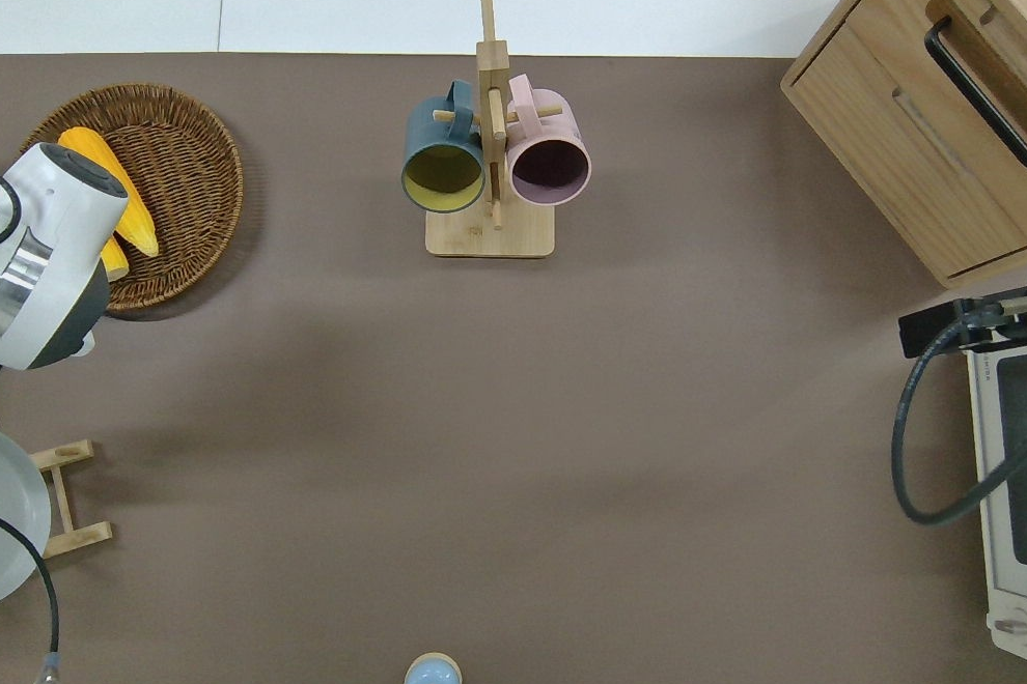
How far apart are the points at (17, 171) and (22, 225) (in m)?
0.063
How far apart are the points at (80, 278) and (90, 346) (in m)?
0.178
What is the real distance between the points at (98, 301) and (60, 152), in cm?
12.3
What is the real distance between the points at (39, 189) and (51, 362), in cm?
12.9
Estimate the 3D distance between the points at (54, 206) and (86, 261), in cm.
4.5
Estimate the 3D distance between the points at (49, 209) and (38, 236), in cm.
2.7
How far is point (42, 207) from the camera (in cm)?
52.3
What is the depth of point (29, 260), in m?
0.488
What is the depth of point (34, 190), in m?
0.531
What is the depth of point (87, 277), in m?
0.520
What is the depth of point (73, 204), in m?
0.530
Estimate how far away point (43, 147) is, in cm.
54.0
